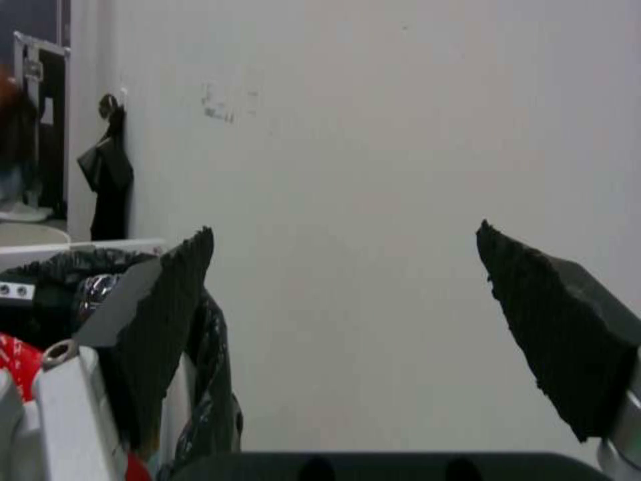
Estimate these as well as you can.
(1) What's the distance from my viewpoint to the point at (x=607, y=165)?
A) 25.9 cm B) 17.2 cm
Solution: A) 25.9 cm
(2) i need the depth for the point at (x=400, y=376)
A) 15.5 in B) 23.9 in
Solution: A) 15.5 in
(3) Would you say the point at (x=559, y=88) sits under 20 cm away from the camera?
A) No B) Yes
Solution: A) No
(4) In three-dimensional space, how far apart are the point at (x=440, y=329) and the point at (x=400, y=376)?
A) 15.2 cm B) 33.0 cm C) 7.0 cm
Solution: C) 7.0 cm
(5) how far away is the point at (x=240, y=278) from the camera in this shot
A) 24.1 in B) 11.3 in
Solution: A) 24.1 in
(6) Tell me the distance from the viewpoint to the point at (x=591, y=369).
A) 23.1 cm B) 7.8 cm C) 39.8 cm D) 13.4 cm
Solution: B) 7.8 cm
